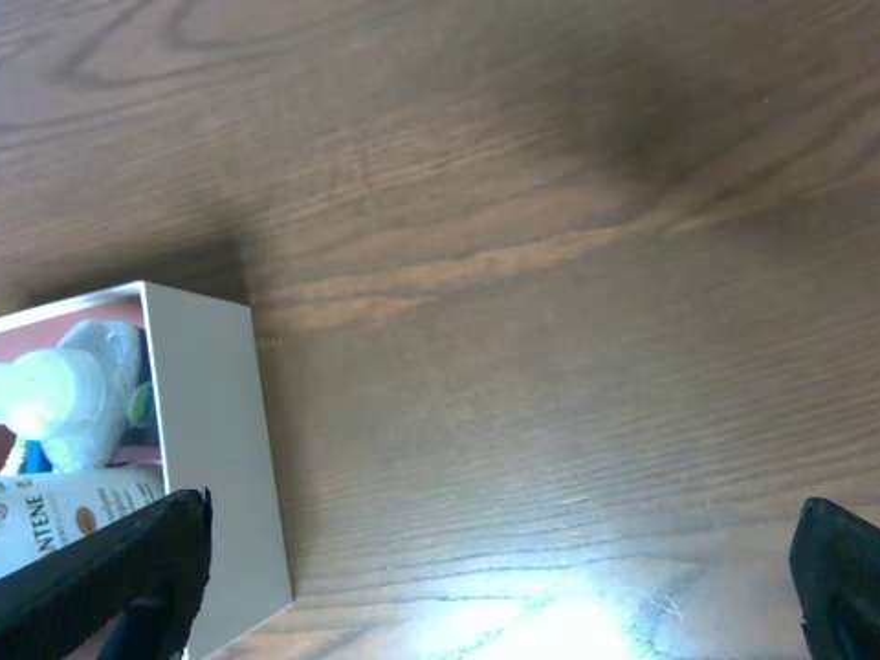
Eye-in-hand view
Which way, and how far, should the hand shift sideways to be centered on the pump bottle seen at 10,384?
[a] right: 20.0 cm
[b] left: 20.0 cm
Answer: b
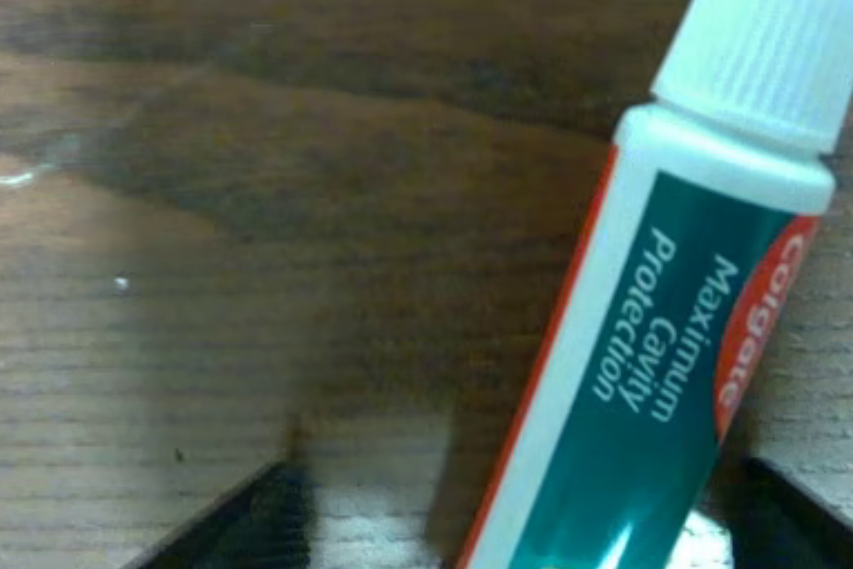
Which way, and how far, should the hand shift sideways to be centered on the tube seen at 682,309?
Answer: right: 1.8 cm
